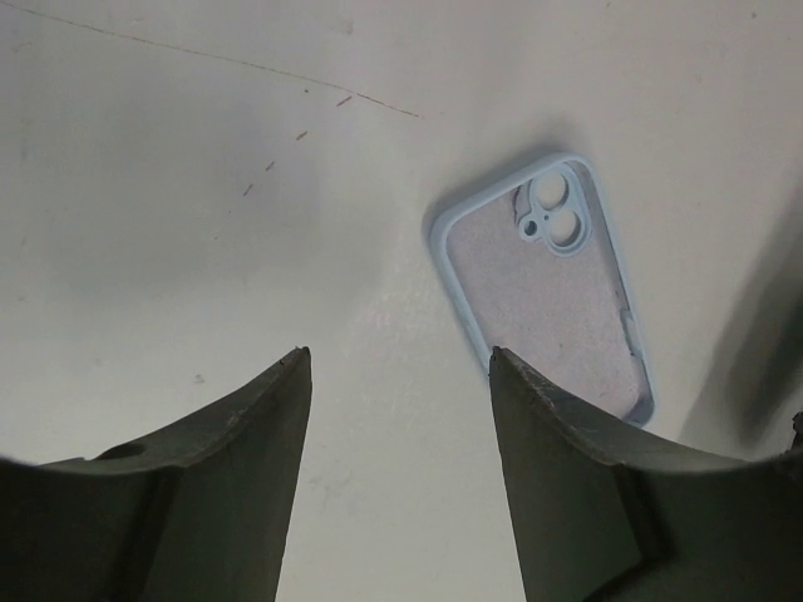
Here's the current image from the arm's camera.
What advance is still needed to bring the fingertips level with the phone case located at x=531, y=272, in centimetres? Roughly 6.3 cm.
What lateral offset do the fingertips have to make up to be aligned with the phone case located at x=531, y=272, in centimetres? Right by 5.7 cm.
